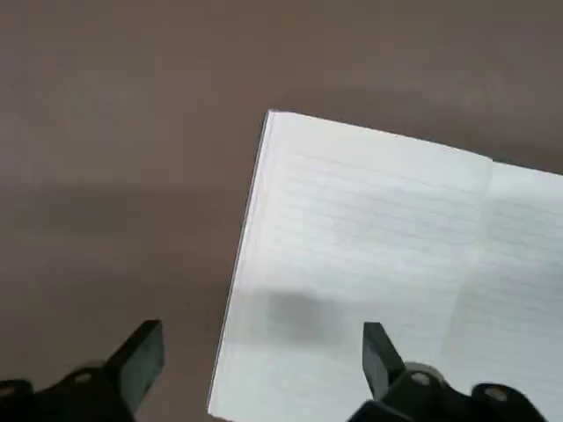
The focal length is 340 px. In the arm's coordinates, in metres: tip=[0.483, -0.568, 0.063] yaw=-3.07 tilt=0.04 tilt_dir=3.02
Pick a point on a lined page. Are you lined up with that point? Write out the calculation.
Lined page: pixel (505, 338)
Spot straight below the gripper: (268, 282)
Offset right in the picture ≈ 0.155 m
Offset up in the picture ≈ -0.039 m
Picture right, in the arm's axes = (cos(yaw), sin(yaw)) = (cos(-3.07), sin(-3.07)) = (-0.997, -0.072)
Picture up, in the arm's axes = (-sin(yaw), cos(yaw)) = (0.072, -0.997)
Move = offset right × picture right + offset up × picture up = 0.155 × (-0.997, -0.072) + (-0.039) × (0.072, -0.997) = (-0.157, 0.028) m
New position = tip + move = (0.483, -0.568) + (-0.157, 0.028) = (0.326, -0.540) m
Distance to move = √((-0.157)² + 0.028²) = 0.159 m
Lined up (within 0.02 m)? 0.159 ≥ 0.02, so no
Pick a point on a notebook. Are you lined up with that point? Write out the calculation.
Notebook: pixel (433, 241)
Spot straight below the gripper: (268, 282)
Offset right in the picture ≈ 0.103 m
Offset up in the picture ≈ 0.027 m
Picture right, in the arm's axes = (cos(yaw), sin(yaw)) = (cos(-3.07), sin(-3.07)) = (-0.997, -0.072)
Picture up, in the arm's axes = (-sin(yaw), cos(yaw)) = (0.072, -0.997)
Move = offset right × picture right + offset up × picture up = 0.103 × (-0.997, -0.072) + 0.027 × (0.072, -0.997) = (-0.101, -0.034) m
New position = tip + move = (0.483, -0.568) + (-0.101, -0.034) = (0.382, -0.602) m
Distance to move = √((-0.101)² + (-0.034)²) = 0.107 m
Lined up (within 0.02 m)? 0.107 ≥ 0.02, so no
